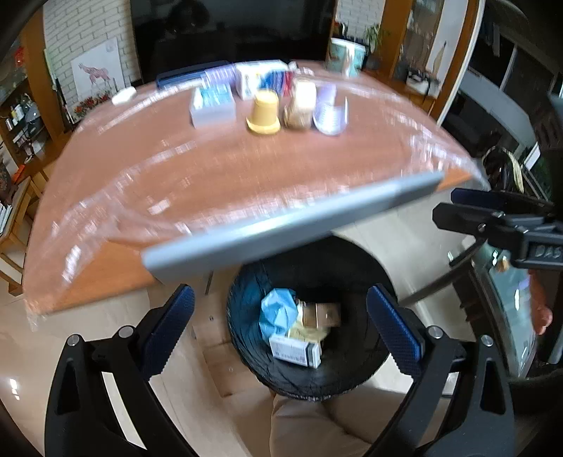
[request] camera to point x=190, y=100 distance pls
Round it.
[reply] 27 cm.
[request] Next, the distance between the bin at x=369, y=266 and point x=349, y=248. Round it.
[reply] 4 cm.
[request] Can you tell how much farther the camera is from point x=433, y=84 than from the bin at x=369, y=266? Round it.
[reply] 106 cm.
